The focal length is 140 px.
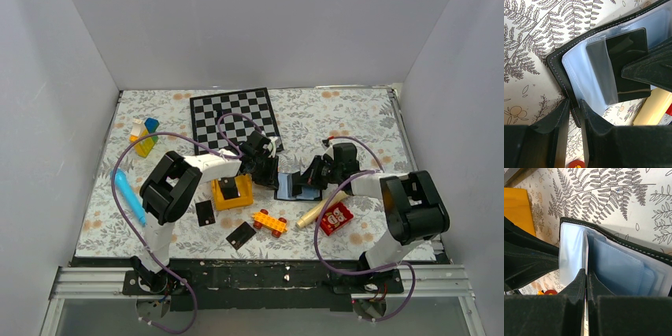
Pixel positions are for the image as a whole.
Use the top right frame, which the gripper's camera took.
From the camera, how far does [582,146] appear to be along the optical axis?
192mm

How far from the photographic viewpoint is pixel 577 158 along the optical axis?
0.196 metres

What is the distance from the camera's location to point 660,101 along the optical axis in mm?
220

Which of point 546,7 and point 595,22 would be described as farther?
point 595,22

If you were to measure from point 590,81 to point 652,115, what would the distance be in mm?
133

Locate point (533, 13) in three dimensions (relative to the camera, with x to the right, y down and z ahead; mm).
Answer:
(-42, -55, 102)

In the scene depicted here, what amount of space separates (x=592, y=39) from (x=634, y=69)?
51 millimetres

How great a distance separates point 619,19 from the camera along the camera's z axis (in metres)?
0.148

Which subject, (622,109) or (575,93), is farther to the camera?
(622,109)

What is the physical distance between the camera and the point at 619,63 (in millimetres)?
148

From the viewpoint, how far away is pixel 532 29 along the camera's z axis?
10.6 cm

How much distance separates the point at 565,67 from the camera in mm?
126

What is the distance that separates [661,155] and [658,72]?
12.1 cm

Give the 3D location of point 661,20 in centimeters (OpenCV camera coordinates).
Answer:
(7.9, -6.9, 15.5)

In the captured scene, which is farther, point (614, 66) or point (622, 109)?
point (622, 109)

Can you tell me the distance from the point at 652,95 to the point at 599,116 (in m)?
0.166

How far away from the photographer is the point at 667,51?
0.409 feet
